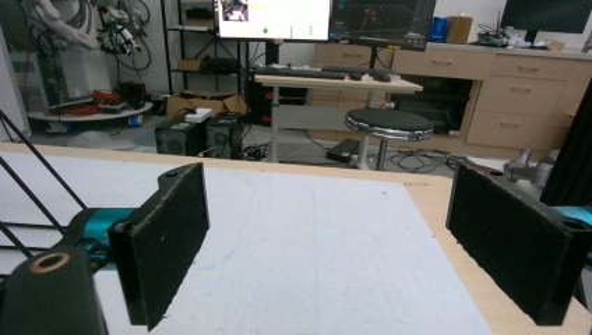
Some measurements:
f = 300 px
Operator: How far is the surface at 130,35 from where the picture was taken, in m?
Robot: 2.60m
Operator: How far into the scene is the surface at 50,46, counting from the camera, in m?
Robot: 2.37m
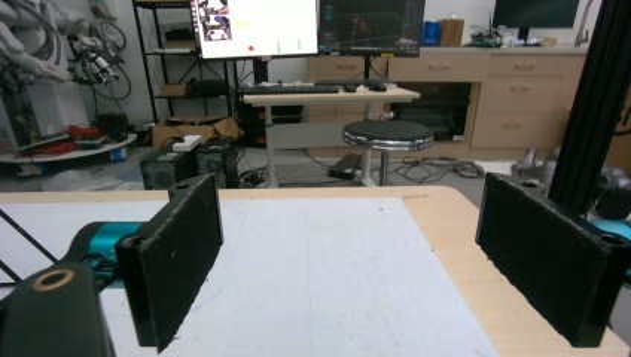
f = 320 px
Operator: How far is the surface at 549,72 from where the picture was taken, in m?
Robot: 2.31m
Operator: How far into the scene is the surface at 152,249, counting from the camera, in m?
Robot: 0.07m
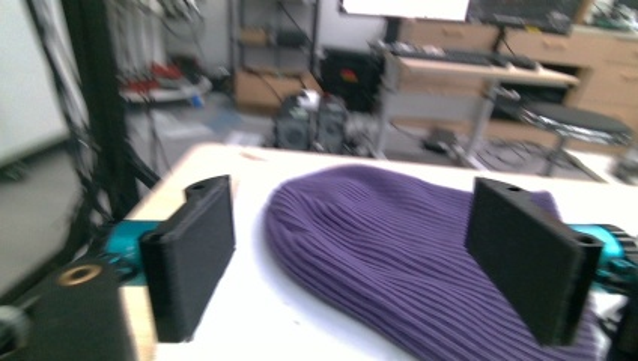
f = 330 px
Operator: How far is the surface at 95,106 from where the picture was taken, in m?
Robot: 0.98m
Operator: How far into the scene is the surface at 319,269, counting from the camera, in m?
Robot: 0.22m
